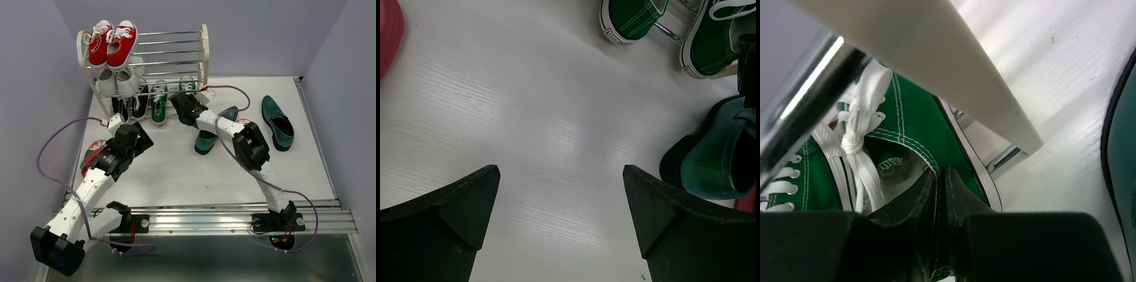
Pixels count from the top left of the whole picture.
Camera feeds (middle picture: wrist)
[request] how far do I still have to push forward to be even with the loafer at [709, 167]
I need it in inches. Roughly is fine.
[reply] 3 inches
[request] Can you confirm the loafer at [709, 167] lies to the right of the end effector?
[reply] Yep
